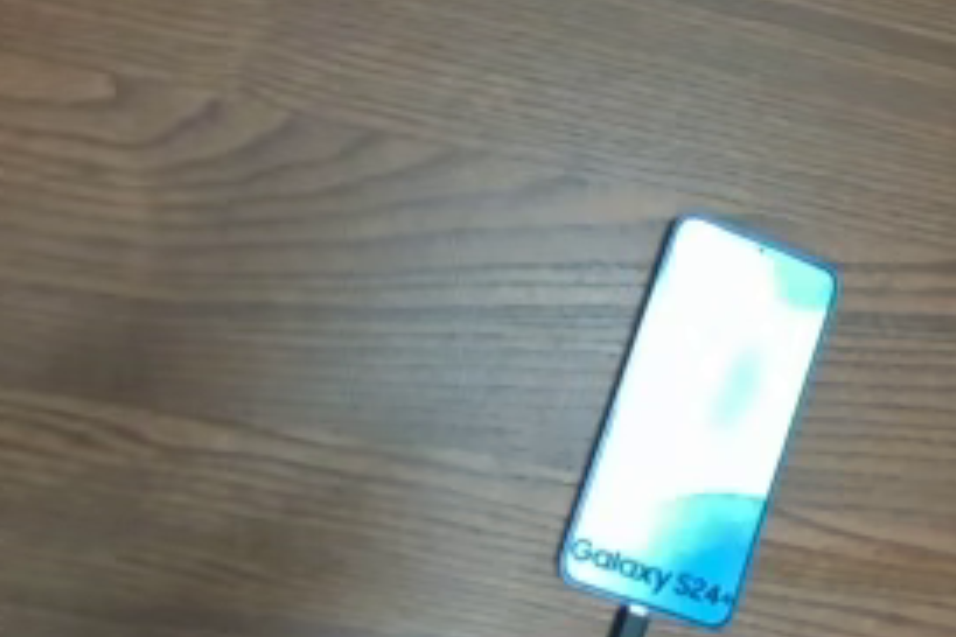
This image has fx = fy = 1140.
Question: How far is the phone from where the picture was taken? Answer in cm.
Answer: 45.9 cm

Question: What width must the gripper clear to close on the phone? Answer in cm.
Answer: 7.5 cm

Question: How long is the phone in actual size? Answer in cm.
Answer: 15.4 cm

